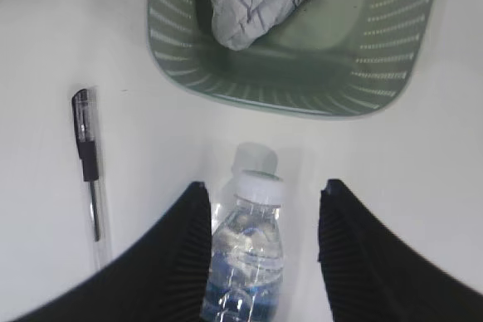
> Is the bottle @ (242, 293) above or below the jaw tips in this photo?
The bottle @ (242, 293) appears below the jaw tips in the photo.
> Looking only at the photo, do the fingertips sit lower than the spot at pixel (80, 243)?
No.
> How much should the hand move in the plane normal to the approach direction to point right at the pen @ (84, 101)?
The alignment correction needed for the pen @ (84, 101) in the tool frame is 13 cm to the left and 5 cm down.
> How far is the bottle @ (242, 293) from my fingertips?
16 cm from the fingertips.
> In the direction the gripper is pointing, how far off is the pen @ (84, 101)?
18 cm.
